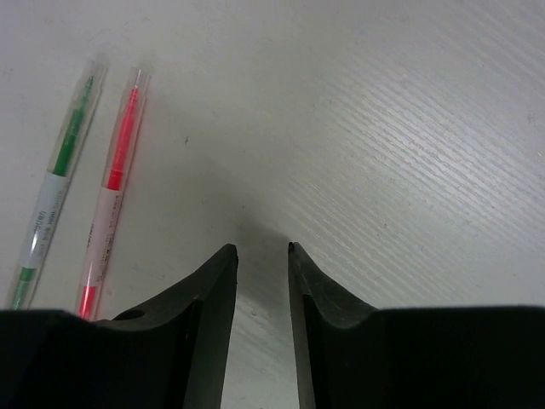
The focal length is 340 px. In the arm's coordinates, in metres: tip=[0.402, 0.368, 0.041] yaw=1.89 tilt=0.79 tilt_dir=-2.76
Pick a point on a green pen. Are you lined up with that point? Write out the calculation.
Green pen: pixel (53, 193)
Where the gripper would land if lowered straight down: (263, 248)
Gap right in the image ≈ -0.100 m
Gap up in the image ≈ 0.027 m
Image right, in the arm's axes = (cos(yaw), sin(yaw)) = (cos(1.89), sin(1.89)) = (-0.314, 0.949)
Image up, in the arm's axes = (-sin(yaw), cos(yaw)) = (-0.949, -0.314)
Move = gap right × image right + gap up × image up = -0.100 × (-0.314, 0.949) + 0.027 × (-0.949, -0.314) = (0.006, -0.103) m
New position = tip + move = (0.402, 0.368) + (0.006, -0.103) = (0.408, 0.265) m
Length of the move = √(0.006² + (-0.103)²) = 0.103 m
Lined up (within 0.02 m)? 0.103 ≥ 0.02, so no
